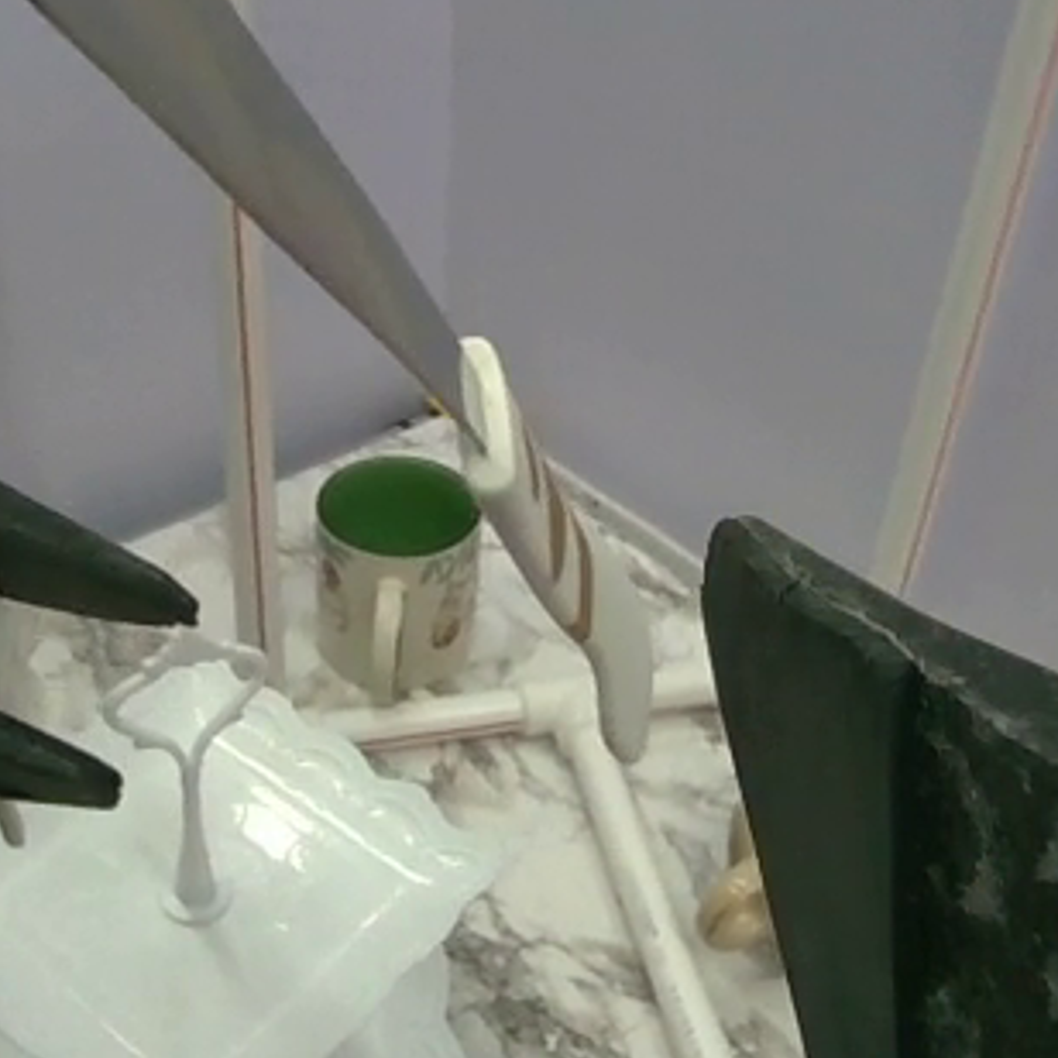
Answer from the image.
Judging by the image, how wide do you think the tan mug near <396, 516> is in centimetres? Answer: 9.4 cm.
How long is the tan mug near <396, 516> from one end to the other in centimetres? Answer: 15.2 cm.
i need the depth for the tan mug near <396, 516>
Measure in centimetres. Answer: 87.8 cm.
